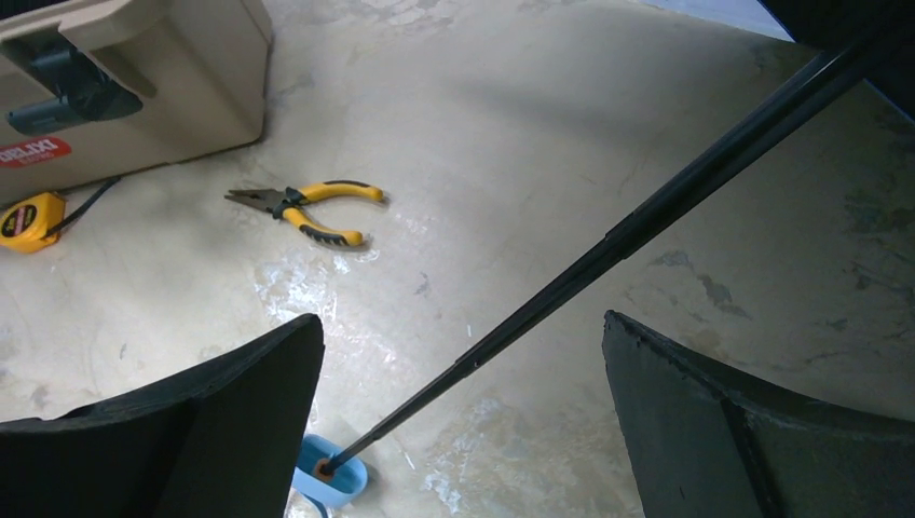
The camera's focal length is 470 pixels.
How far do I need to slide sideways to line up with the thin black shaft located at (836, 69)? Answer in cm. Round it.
8 to the right

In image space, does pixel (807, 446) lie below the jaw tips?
yes

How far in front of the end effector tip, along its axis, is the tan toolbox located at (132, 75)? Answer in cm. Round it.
28

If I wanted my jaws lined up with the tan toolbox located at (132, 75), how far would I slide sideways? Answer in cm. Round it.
26 to the left

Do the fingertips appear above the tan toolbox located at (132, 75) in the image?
no

